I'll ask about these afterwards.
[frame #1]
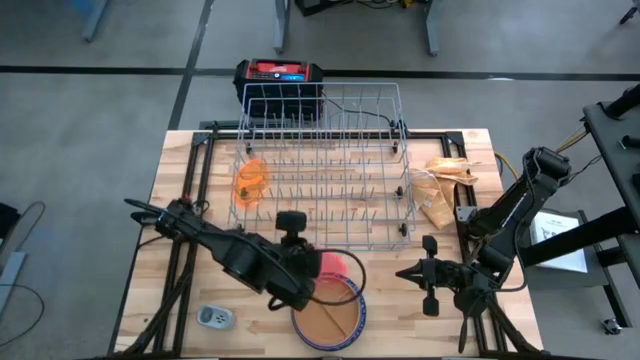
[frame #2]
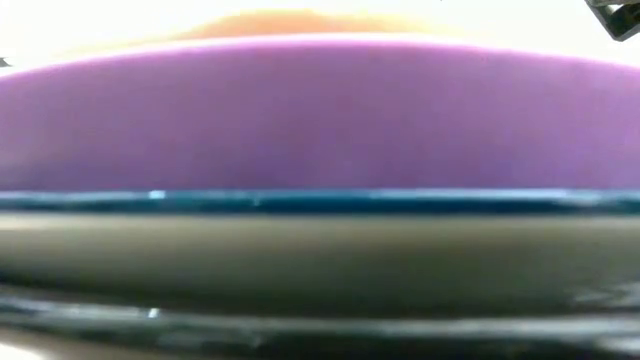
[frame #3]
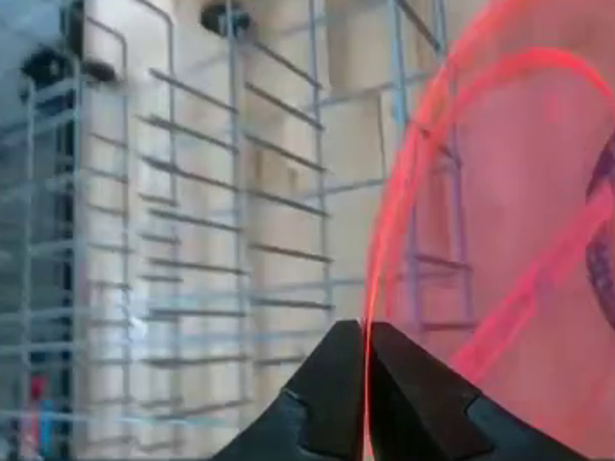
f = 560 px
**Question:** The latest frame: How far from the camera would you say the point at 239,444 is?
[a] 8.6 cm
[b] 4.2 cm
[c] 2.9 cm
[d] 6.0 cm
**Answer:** [d]

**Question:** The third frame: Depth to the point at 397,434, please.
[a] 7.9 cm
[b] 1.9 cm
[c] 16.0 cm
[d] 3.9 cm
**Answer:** [a]

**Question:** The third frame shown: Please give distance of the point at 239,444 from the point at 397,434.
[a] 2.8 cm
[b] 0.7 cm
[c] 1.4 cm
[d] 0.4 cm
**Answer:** [a]

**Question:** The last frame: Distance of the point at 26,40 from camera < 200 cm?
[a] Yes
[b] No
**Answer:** [a]

